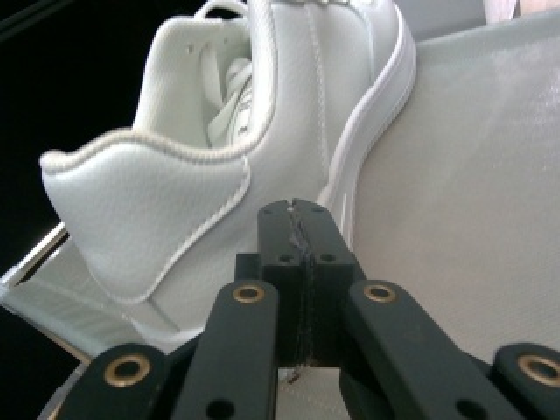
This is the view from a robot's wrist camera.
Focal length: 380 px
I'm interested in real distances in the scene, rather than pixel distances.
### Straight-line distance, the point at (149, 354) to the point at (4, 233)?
1119 mm

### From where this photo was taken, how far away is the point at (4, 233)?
936 mm

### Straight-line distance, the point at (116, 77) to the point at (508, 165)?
1216 mm

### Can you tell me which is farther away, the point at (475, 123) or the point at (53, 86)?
the point at (53, 86)

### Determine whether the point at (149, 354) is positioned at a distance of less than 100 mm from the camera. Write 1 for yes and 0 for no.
1

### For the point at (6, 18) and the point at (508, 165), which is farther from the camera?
the point at (6, 18)

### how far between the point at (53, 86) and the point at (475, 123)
1130 mm

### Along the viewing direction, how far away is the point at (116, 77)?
1145 mm

